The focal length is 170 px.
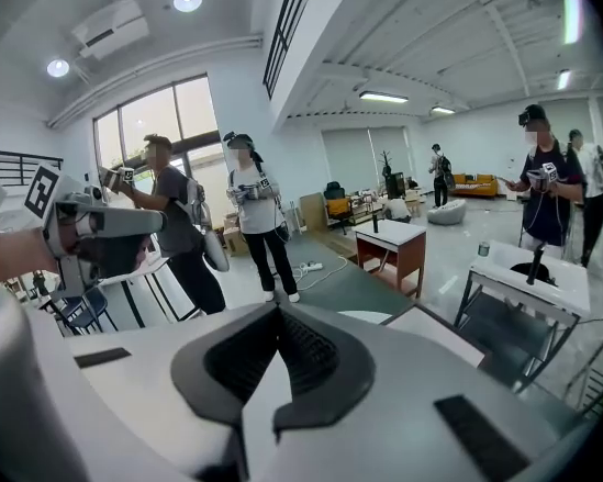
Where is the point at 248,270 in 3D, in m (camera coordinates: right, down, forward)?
(-0.820, 0.478, 2.512)

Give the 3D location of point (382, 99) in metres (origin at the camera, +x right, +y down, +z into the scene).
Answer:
(1.573, -2.509, 2.271)

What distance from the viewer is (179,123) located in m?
2.751

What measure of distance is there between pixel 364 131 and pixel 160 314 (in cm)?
615.2

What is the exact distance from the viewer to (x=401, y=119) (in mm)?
4244

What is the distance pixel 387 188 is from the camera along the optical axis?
4641mm

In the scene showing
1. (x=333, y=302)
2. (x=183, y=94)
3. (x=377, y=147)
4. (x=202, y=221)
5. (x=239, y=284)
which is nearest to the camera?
(x=202, y=221)

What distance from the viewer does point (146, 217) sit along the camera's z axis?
0.138m

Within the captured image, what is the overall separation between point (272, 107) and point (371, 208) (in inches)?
145.01

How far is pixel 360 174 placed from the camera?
4.565m

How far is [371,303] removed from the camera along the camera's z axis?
1413mm

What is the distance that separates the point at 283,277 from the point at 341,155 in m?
3.932

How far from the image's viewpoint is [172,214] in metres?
0.968

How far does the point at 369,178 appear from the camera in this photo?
4711mm

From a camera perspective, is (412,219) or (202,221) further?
(412,219)

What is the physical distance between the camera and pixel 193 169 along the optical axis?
3.296 m

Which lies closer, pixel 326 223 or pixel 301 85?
pixel 301 85

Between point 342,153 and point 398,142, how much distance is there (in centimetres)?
222.6

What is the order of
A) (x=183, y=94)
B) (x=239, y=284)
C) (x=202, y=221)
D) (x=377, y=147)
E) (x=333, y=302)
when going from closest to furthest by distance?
(x=202, y=221), (x=333, y=302), (x=239, y=284), (x=183, y=94), (x=377, y=147)

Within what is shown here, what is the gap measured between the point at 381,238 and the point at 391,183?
3.950 meters

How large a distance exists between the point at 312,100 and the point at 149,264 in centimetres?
377.3

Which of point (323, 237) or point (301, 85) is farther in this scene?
point (323, 237)

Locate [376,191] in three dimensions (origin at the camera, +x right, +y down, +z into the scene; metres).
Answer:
(2.353, -1.491, 4.856)
